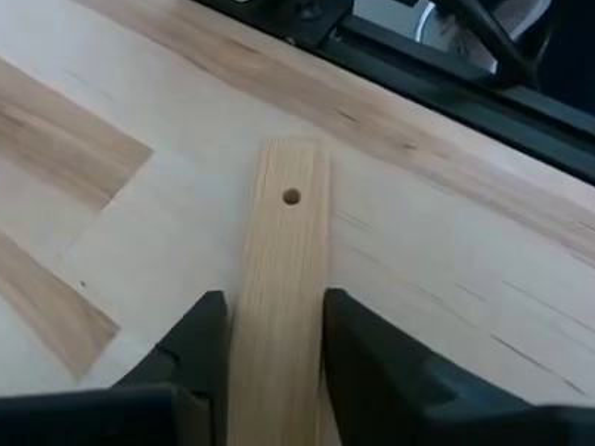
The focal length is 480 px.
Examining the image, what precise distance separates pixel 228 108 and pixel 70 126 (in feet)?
0.144

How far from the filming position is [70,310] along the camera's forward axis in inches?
4.16

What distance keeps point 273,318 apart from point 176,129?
0.058 m

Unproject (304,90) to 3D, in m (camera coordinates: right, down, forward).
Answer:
(0.002, -0.037, 0.135)

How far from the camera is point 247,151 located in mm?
126

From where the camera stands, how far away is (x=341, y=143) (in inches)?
5.04

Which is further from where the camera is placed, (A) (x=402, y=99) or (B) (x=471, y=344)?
(A) (x=402, y=99)

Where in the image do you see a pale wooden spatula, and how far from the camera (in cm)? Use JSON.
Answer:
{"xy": [276, 281], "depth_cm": 10.9}

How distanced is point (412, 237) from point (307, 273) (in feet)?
0.090

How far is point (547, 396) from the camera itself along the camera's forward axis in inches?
4.05

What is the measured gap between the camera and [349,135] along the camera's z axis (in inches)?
5.09

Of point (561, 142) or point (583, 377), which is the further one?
point (561, 142)

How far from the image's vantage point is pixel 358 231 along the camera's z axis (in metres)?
0.117

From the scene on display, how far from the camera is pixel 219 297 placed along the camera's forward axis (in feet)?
0.336

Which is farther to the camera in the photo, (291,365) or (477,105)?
(477,105)

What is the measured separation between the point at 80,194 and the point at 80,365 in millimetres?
43

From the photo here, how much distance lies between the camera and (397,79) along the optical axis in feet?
0.451

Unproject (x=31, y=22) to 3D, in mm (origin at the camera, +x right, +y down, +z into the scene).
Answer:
(-84, -63, 143)
